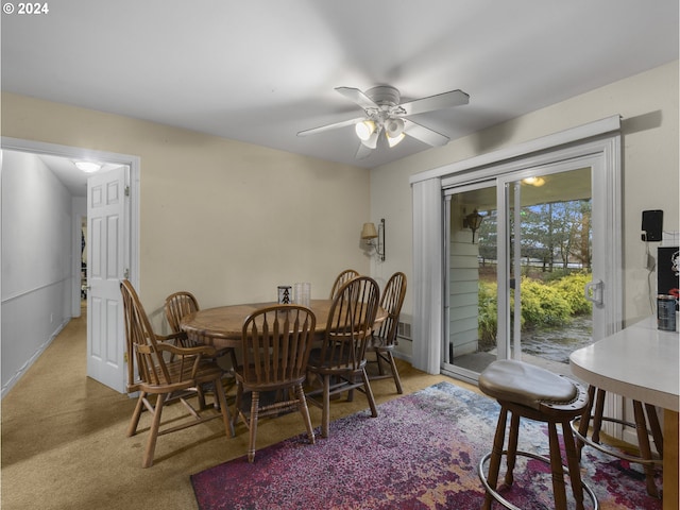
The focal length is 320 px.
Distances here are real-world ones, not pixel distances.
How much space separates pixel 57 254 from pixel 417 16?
20.3 feet

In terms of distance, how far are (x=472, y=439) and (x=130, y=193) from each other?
3.28 meters

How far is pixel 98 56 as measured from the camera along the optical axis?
1.90 meters

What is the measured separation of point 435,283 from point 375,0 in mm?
2511

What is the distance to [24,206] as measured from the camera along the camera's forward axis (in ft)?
11.4

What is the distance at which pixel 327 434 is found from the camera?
2.15 meters

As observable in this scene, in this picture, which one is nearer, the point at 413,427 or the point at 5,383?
the point at 413,427

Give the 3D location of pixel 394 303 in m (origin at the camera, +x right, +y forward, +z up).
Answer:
(0.54, 3.15, -0.48)

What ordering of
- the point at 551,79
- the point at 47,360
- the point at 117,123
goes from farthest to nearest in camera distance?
the point at 47,360
the point at 117,123
the point at 551,79

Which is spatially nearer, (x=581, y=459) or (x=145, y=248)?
(x=581, y=459)

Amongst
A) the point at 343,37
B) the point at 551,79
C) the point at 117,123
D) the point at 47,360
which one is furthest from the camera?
the point at 47,360

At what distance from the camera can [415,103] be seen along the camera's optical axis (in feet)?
6.43

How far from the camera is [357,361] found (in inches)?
91.7

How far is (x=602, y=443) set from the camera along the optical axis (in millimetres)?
2068

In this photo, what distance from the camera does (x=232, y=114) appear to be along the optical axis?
2670 millimetres

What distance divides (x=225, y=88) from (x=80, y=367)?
3.39 m

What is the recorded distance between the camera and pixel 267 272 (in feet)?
11.4

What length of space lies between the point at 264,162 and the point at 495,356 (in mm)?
3094

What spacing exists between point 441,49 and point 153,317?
9.80 ft

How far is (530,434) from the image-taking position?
217 centimetres

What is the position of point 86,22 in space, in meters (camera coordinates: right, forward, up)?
(-1.29, 1.62, 1.18)

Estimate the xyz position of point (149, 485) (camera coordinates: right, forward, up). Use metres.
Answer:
(-1.02, 1.70, -1.23)

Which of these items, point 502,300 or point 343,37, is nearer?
point 343,37
